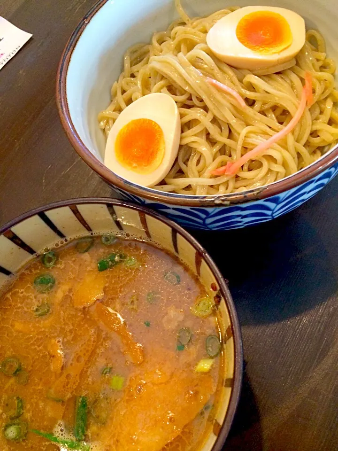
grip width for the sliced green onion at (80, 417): 6mm
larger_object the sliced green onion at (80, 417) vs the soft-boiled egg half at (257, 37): the soft-boiled egg half
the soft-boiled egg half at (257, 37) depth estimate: 336mm
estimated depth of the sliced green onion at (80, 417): 297mm
